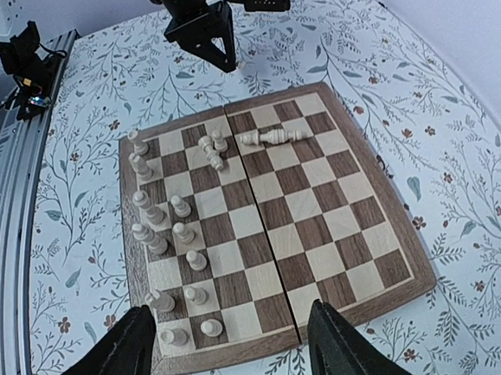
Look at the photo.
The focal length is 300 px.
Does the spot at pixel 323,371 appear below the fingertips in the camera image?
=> yes
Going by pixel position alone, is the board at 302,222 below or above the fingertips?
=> above
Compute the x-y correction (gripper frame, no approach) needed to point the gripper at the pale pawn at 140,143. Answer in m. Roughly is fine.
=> left: 0.10 m, down: 0.03 m
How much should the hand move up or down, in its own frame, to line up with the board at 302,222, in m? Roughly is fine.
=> down: 0.08 m
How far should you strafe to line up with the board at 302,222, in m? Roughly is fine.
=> right: 0.07 m
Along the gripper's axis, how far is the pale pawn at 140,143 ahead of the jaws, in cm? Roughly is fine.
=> approx. 26 cm
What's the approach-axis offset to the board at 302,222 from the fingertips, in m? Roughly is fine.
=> approx. 0.16 m
